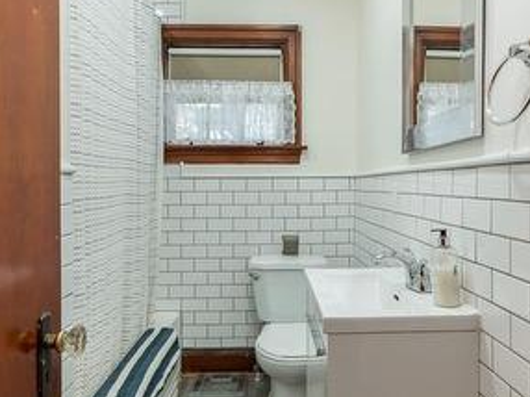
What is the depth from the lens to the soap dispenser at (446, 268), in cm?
133.3
